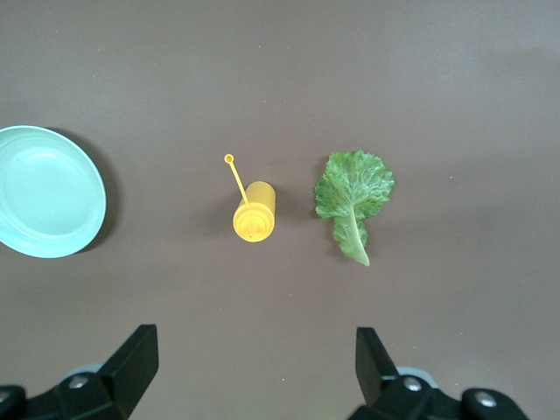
[request] Out of pixel x=351, y=31 and pixel x=95, y=402, which is closer in?
[reply] Pixel x=95, y=402 is the nearer one.
[request] What's the range from the camera to the lettuce near x=353, y=198?
[reply] Approximately 502 millimetres.
[request] Could you estimate how far pixel x=359, y=163 is from the camera?
[reply] It's about 500 millimetres away.
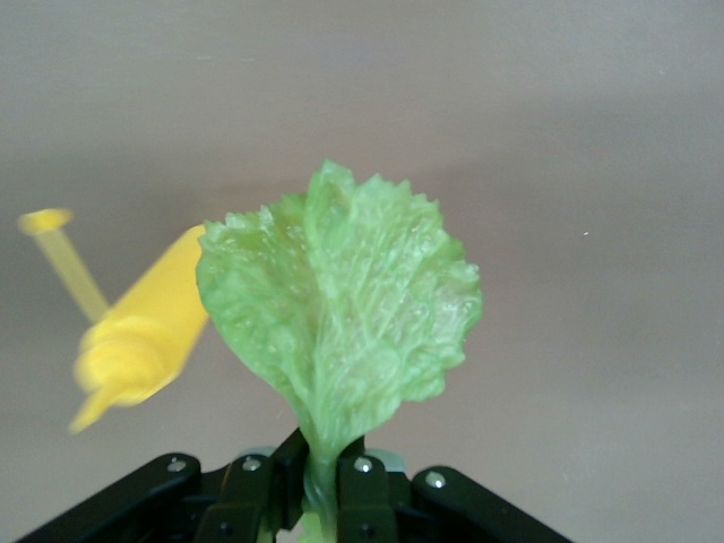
[request] Out of pixel x=660, y=372 and pixel x=259, y=230, which is closer in?
[reply] Pixel x=259, y=230 is the nearer one.
[request] What's the range from the camera to the leaf near x=345, y=307?
[reply] Approximately 145 millimetres.
[request] Could you estimate how far pixel x=198, y=484 is from the camera?
[reply] It's about 107 millimetres away.
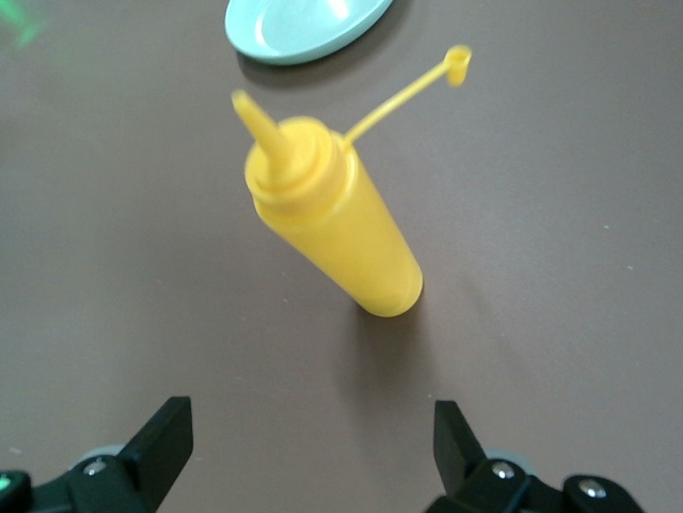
[request] Out of the yellow squeeze bottle near x=332, y=219 and the mint-green plate near x=304, y=26, which is closer in?
[reply] The yellow squeeze bottle is the nearer one.
[request] What's the range from the camera to pixel x=636, y=437?
[reply] Approximately 207 millimetres.
[request] Could you estimate how far pixel x=200, y=490 is from the camera?
[reply] It's about 278 millimetres away.
